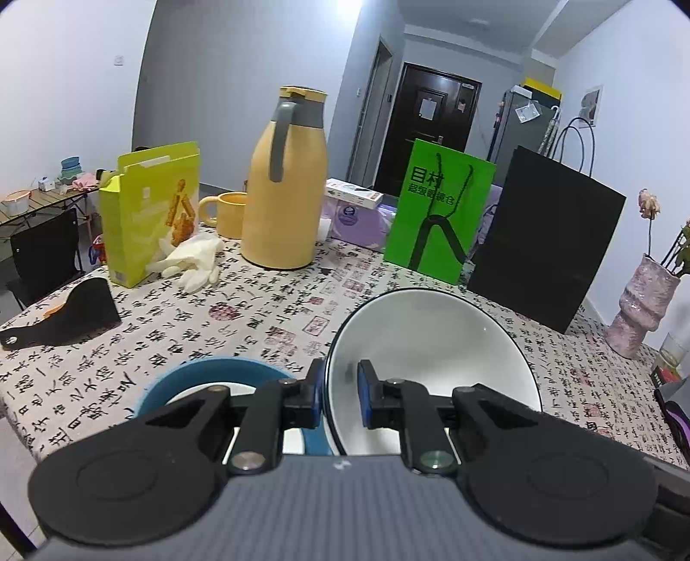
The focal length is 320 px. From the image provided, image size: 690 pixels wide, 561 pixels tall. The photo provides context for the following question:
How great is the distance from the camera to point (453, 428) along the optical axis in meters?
0.088

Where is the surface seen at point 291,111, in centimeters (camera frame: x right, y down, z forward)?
(-7.8, -25.9, 42.3)

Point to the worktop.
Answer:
[259, 311]

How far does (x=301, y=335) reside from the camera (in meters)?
0.438

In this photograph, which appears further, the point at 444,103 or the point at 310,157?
the point at 444,103

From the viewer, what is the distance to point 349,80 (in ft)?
8.827

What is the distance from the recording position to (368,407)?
0.326 feet

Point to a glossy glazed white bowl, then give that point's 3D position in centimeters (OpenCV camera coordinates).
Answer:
(431, 345), at (5.1, 3.4, 17.9)

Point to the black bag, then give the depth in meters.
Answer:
(548, 233), 0.563 meters

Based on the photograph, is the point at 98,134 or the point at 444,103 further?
the point at 444,103

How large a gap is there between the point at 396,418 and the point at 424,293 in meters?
0.087

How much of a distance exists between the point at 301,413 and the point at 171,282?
45.9cm

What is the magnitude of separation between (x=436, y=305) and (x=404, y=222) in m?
0.536

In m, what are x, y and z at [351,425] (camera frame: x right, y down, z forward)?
(0.003, 0.059, 0.128)

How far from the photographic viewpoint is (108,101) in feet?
5.709

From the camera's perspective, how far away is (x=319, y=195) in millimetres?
560

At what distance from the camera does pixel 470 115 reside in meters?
4.126

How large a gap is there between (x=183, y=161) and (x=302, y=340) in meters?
0.373

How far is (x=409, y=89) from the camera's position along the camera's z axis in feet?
14.006

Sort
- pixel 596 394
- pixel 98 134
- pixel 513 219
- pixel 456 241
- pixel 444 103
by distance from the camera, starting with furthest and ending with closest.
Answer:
pixel 444 103, pixel 98 134, pixel 456 241, pixel 513 219, pixel 596 394
